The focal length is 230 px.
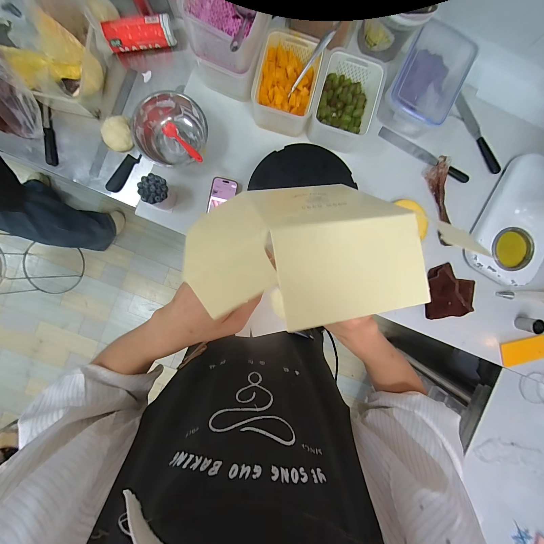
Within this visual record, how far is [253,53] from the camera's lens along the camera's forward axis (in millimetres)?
564

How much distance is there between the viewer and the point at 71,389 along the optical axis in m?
0.289

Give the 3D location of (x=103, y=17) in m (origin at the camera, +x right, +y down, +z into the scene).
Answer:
(-0.438, -0.663, 0.611)

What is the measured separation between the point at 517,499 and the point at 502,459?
0.340 meters

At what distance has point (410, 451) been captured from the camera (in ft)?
0.856

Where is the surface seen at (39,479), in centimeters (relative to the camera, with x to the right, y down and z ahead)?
(-18.7, 16.6, 18.8)

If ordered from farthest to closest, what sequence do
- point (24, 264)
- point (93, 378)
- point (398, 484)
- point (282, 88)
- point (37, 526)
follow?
1. point (24, 264)
2. point (282, 88)
3. point (93, 378)
4. point (398, 484)
5. point (37, 526)

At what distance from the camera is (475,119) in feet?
2.313

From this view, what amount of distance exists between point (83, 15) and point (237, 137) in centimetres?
43.8

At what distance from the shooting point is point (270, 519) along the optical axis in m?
0.175

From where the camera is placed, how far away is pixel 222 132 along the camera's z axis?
26.52 inches

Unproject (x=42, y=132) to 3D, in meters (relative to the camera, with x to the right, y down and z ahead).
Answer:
(-0.596, -0.362, 0.610)

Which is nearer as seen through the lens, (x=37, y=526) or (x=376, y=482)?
(x=37, y=526)

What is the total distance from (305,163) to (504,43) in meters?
0.693

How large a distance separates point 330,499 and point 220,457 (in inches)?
4.05

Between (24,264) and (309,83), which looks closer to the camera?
(309,83)

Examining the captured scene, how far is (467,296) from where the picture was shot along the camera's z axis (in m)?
0.737

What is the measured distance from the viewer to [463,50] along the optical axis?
0.619 metres

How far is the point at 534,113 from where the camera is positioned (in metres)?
0.723

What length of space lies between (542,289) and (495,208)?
325 millimetres

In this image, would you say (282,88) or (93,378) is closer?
(93,378)

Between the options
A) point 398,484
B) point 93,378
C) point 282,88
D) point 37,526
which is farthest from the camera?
point 282,88

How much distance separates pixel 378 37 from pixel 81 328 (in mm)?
1906
